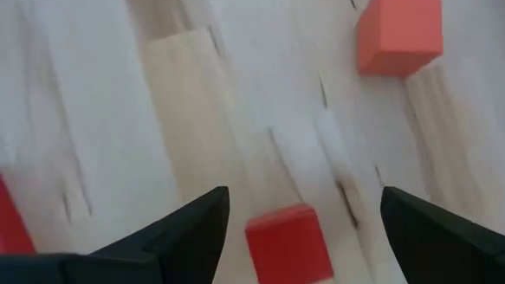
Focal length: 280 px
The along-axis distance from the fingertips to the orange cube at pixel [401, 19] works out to 4.2 centimetres.
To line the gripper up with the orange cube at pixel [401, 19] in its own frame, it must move 6.7 centimetres up.
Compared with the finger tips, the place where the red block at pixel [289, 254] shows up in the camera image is lower.
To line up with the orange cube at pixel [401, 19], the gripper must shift right.
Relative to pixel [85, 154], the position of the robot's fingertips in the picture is lower.
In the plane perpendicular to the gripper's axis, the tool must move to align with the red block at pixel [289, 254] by 0.7 centimetres left and 2.6 centimetres down.
